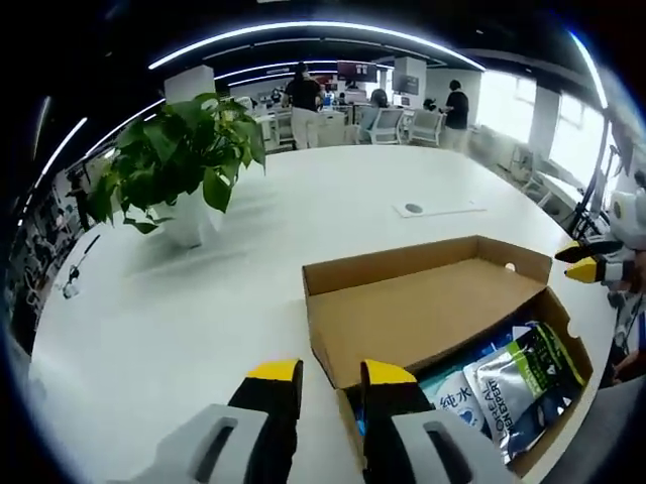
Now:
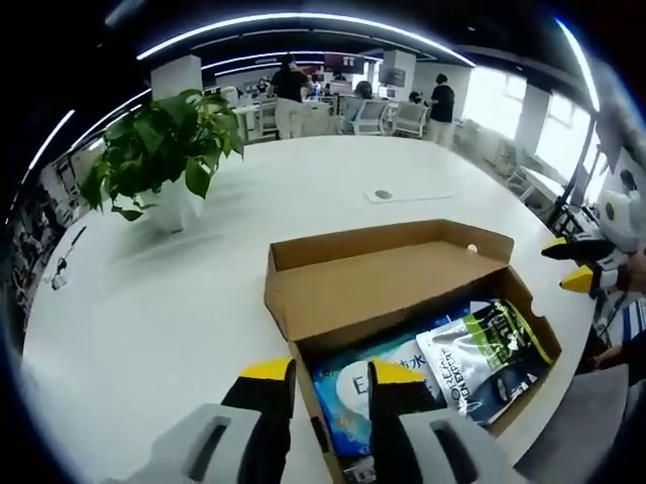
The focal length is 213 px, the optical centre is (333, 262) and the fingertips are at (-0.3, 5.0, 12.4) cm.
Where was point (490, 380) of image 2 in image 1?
[530, 408]
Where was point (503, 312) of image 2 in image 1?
[542, 335]
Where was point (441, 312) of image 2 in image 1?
[486, 340]
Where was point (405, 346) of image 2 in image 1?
[451, 378]
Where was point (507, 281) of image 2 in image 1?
[545, 303]
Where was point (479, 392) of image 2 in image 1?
[520, 421]
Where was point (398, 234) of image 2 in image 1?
[435, 253]
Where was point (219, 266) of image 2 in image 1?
[242, 288]
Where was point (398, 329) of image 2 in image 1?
[446, 361]
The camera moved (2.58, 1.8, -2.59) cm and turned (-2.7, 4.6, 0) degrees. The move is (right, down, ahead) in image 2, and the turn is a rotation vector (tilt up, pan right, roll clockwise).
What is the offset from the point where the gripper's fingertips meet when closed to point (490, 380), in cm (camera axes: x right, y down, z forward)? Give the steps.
Same point in image 1: (530, 408)
Lens distortion: too large to triangulate
Estimated depth: about 14.2 cm
Right of the camera: about 15.4 cm
Down from the camera: about 11.6 cm
From the fingertips = (right, down, depth) - fingertips = (15.4, 11.6, 14.2) - (-0.3, 5.0, 12.4) = (15.7, 6.6, 1.8) cm
Between the fingers? no
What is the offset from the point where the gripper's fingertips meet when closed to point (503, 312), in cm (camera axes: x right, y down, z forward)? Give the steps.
Same point in image 1: (542, 335)
Lens distortion: too large to triangulate
Estimated depth: about 19.8 cm
Right of the camera: about 21.3 cm
Down from the camera: about 6.1 cm
From the fingertips = (right, down, depth) - fingertips = (21.3, 6.1, 19.8) - (-0.3, 5.0, 12.4) = (21.6, 1.1, 7.4) cm
Between the fingers? no
